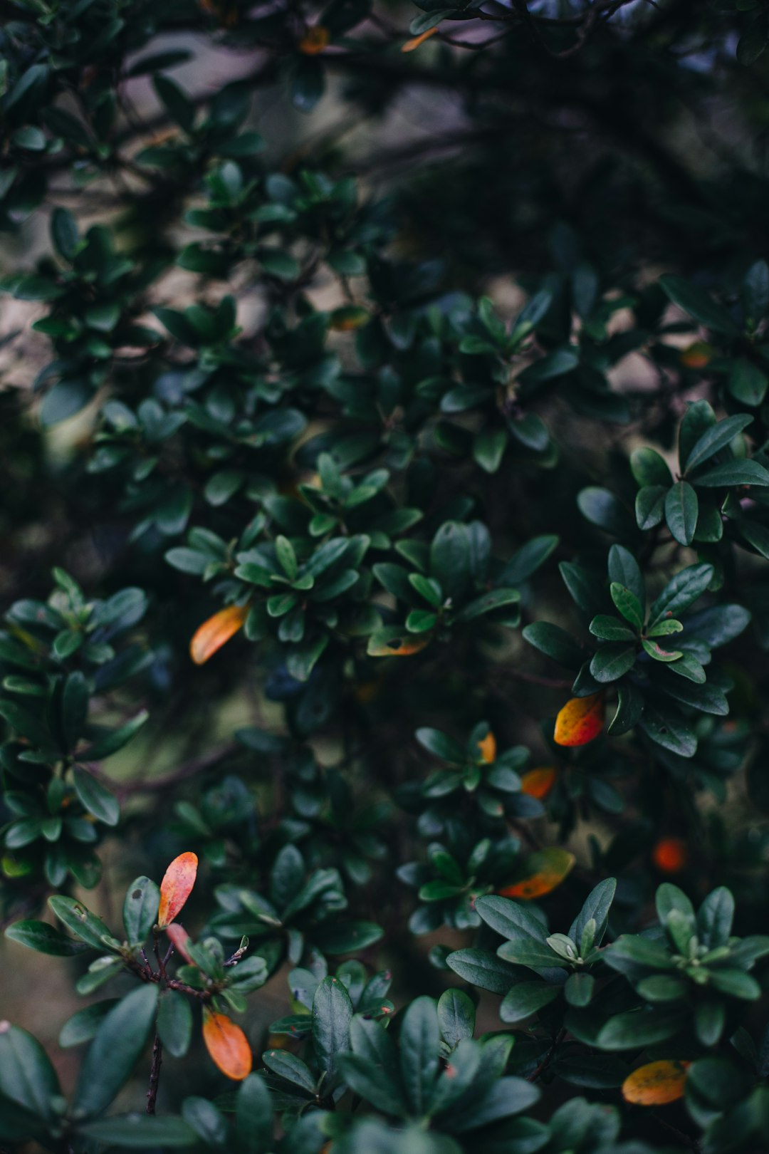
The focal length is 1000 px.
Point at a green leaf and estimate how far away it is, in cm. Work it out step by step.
Pixel: (115, 1051)
Edge pixels: (82, 1114), (150, 986)
Size in the image = √((150 - 82)² + (1114 - 986)²) = 145 px
Physical size ≈ 4.6 cm
Distance = focal length × physical size / size in the image = 1000 × 4.6 / 145 = 31.7 cm
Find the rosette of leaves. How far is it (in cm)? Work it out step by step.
Pixel: (648, 649)
Edge pixels: (565, 563), (715, 716)
Size in the image = √((715 - 565)² + (716 - 563)²) = 214 px
Physical size ≈ 8.8 cm
Distance = focal length × physical size / size in the image = 1000 × 8.8 / 214 = 41.1 cm
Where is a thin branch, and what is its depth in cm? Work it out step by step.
Pixel: (154, 1075)
Edge pixels: (150, 1113), (158, 1035)
Size in the image = √((158 - 150)² + (1113 - 1035)²) = 78 px
Physical size ≈ 2.8 cm
Distance = focal length × physical size / size in the image = 1000 × 2.8 / 78 = 35.9 cm
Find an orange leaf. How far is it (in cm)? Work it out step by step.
Pixel: (176, 887)
Edge pixels: (160, 928), (189, 853)
Size in the image = √((189 - 160)² + (928 - 853)²) = 80 px
Physical size ≈ 3.1 cm
Distance = focal length × physical size / size in the image = 1000 × 3.1 / 80 = 38.8 cm
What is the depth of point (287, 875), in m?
0.445
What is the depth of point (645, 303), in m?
0.545
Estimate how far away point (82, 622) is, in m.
0.480
